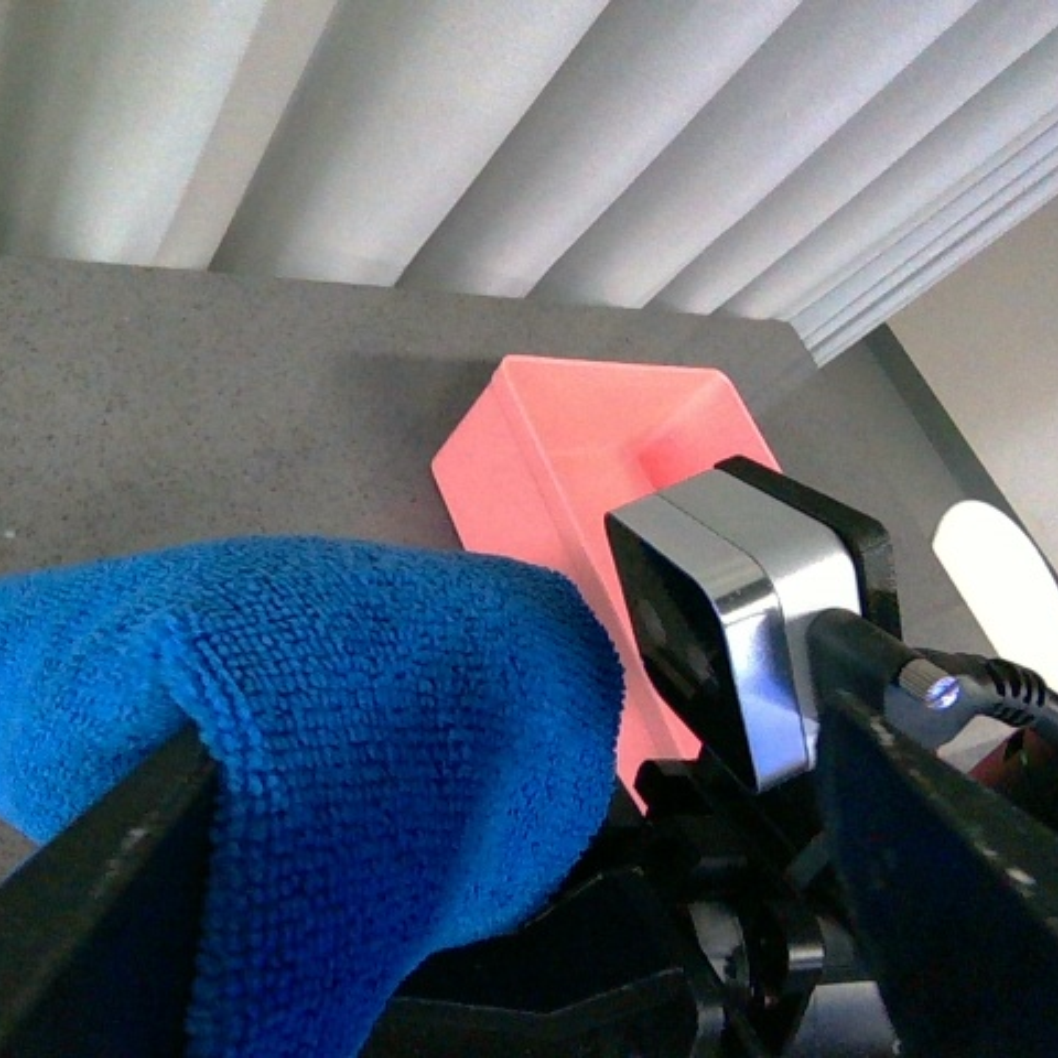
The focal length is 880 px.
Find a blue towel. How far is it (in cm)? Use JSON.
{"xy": [406, 710], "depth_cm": 10.5}
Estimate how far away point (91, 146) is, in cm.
48.3
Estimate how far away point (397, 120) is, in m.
0.54
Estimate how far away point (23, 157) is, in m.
0.50
